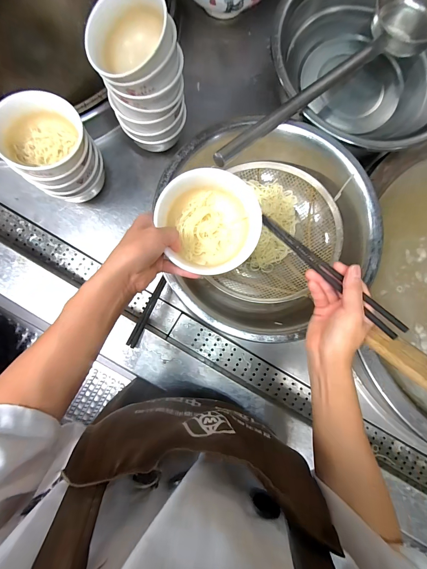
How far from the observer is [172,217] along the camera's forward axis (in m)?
0.363

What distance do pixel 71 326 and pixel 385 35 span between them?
0.741 meters

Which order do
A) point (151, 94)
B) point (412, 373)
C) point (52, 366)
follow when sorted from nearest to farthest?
point (52, 366), point (412, 373), point (151, 94)

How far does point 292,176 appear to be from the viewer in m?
0.567

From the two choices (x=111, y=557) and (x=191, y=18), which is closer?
(x=111, y=557)

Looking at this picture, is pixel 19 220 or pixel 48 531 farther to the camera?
pixel 19 220

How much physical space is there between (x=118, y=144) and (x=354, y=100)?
549mm

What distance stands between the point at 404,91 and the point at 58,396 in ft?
2.706

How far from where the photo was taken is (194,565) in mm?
145

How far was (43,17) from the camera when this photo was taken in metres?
0.694

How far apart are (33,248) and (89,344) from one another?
40.3 centimetres

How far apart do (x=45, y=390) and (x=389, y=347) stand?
1.350 ft

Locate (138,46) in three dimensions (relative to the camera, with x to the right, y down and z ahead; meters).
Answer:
(-0.115, -0.364, 0.418)

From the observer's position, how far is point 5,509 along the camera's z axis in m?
0.192

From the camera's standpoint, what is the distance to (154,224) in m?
0.328

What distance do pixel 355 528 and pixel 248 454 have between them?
0.379ft

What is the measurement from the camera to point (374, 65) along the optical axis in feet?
1.916

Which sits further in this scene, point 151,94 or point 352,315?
point 151,94

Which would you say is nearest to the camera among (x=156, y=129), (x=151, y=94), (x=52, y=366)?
(x=52, y=366)

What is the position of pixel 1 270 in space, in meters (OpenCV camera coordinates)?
(-0.388, -0.026, 0.500)

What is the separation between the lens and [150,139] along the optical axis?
20.98 inches

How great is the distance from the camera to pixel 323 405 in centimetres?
31.5

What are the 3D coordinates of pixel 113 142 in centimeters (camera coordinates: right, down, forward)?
(-20.7, -29.5, 56.7)
